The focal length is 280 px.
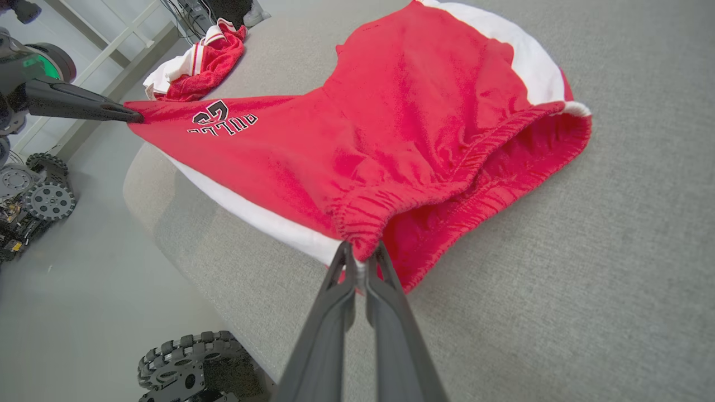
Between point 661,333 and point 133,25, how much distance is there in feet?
8.342

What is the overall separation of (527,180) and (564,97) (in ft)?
0.233

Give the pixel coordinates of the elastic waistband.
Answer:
(360, 250)

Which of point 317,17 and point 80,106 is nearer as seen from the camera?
point 80,106

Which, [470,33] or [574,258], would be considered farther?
[470,33]

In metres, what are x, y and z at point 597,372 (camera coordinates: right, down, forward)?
(0.119, 0.075, 0.131)

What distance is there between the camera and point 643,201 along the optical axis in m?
0.153

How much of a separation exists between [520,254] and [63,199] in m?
1.957

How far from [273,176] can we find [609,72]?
26.4cm

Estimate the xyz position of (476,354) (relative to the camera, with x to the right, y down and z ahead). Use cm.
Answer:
(6.8, 7.6, 15.6)

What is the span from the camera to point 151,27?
1.737 metres

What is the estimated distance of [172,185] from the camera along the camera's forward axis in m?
0.377

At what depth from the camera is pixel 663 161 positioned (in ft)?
0.518

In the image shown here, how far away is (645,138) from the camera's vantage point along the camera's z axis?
0.167 m

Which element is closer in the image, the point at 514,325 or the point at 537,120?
the point at 514,325

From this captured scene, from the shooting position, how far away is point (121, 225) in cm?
117.2

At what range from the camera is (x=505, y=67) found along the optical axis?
0.213 meters

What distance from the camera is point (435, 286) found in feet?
0.586
